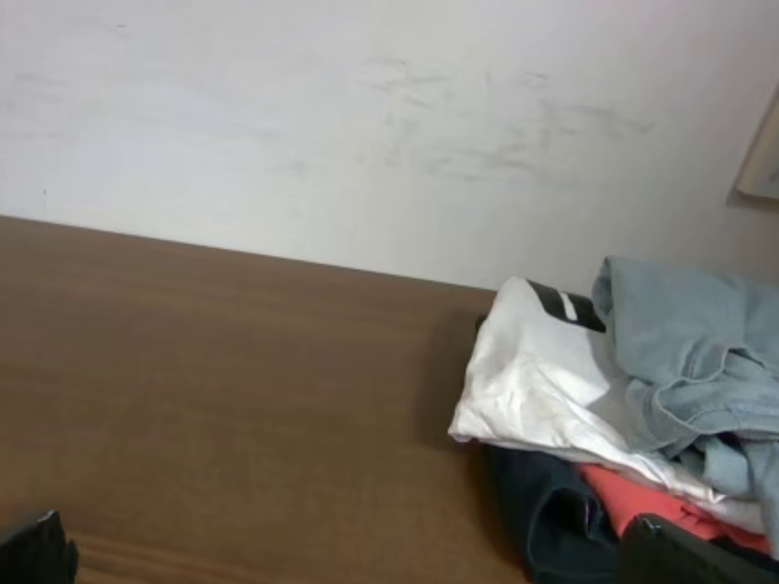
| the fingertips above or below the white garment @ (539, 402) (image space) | below |
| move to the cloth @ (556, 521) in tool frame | right: 11.0 cm, down: 14.8 cm and forward: 16.5 cm |
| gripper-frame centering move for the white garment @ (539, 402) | right: 11.0 cm and down: 10.7 cm |
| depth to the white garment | 33.3 cm |
